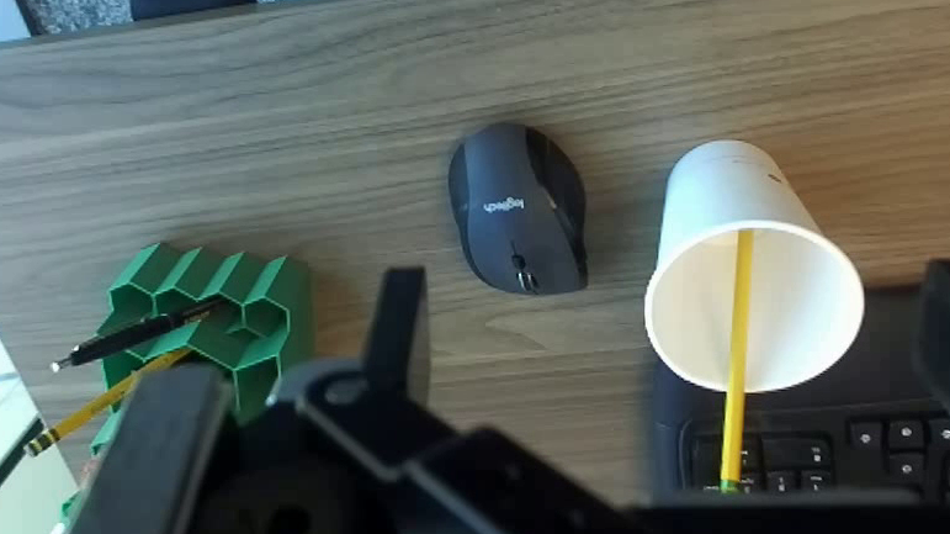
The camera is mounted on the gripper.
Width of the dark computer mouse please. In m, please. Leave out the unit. 0.069
